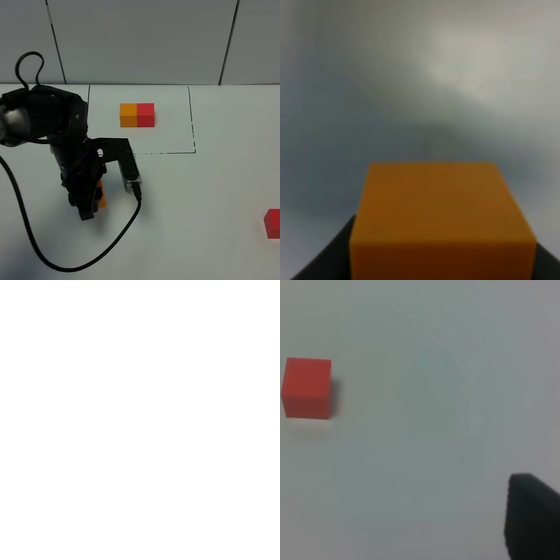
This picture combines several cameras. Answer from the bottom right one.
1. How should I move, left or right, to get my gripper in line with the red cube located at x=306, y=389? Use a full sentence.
The red cube located at x=306, y=389 lies to the gripper's left.
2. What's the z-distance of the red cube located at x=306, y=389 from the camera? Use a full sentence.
Along the camera's viewing axis, the red cube located at x=306, y=389 is 0.38 m out.
